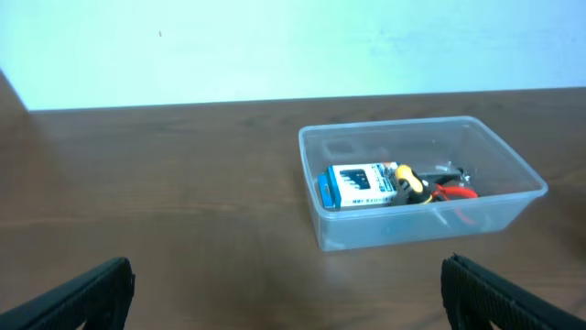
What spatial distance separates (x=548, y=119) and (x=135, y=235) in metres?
0.89

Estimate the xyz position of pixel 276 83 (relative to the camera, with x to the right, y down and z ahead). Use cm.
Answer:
(-4.3, -19.5, 71.0)

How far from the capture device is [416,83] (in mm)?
742

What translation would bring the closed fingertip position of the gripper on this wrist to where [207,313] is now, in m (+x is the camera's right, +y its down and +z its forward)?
(-0.106, 0.146, 0.266)

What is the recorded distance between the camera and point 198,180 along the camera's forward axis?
53.3cm

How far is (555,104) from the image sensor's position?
73.5cm

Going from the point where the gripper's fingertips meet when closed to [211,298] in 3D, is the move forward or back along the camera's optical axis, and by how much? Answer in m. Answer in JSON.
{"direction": "forward", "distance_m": 0.279}

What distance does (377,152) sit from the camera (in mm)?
541

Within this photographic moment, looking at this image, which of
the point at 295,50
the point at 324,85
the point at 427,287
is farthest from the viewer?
the point at 324,85

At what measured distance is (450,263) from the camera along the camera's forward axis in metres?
0.09

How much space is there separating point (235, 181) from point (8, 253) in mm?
335

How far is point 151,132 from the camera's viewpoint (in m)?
0.64

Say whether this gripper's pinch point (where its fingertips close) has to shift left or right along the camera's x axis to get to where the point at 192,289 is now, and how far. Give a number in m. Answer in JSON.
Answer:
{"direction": "left", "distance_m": 0.131}

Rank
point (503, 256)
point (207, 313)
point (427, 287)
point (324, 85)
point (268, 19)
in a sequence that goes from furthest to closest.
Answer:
point (324, 85) → point (268, 19) → point (503, 256) → point (427, 287) → point (207, 313)

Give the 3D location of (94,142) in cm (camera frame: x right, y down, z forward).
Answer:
(-41.6, -4.8, 61.3)

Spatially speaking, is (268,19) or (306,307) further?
(268,19)

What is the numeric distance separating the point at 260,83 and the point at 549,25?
682mm

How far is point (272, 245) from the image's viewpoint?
434 mm

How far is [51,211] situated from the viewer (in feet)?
1.56

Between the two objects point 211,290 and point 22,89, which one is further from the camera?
point 22,89

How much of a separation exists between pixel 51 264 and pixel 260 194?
30.7 cm

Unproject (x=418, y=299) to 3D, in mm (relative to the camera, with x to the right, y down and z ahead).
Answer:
(157, 170, 375)

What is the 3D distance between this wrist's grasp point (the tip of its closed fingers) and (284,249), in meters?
0.34

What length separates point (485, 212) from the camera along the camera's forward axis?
0.40m

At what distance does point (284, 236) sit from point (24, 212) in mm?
422

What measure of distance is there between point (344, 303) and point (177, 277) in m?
0.22

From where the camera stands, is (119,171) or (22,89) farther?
(22,89)
